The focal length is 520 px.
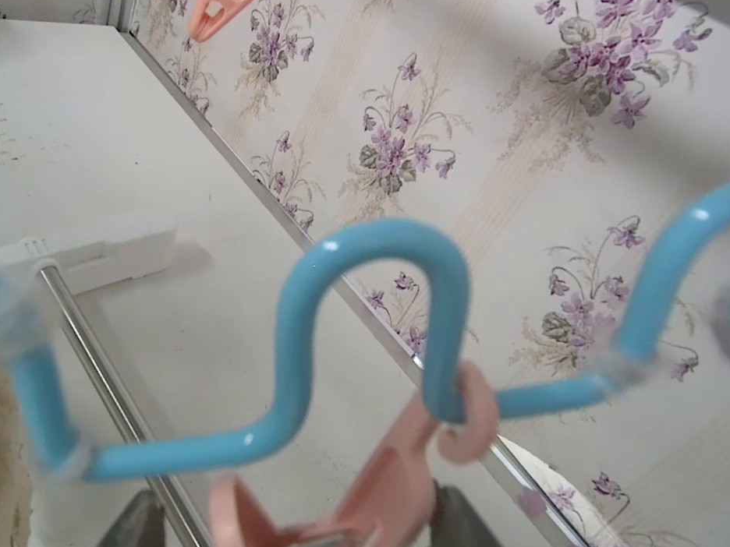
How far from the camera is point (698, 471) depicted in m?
0.46

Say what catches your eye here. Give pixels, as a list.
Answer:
- blue hanger (380, 239)

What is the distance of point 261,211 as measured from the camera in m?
0.58

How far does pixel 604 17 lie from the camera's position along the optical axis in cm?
41.8

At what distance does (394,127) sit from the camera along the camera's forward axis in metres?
0.55

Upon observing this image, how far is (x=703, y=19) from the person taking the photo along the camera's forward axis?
15.36 inches

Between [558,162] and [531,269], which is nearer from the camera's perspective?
[558,162]

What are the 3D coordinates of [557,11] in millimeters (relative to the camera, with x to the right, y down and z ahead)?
(152, -199, 433)

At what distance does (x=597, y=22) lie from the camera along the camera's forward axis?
0.42 m

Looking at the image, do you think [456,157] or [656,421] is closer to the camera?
[656,421]

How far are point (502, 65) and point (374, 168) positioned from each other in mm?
163

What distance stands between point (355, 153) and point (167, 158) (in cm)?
21.5

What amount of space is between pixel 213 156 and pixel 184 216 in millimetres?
125

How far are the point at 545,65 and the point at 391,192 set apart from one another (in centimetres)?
18.6

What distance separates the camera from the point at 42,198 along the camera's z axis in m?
0.44

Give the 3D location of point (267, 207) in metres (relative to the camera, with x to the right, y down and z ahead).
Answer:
(-0.115, -0.073, 0.597)

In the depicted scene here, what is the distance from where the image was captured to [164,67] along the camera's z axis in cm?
73.7

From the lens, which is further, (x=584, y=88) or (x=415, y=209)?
(x=415, y=209)
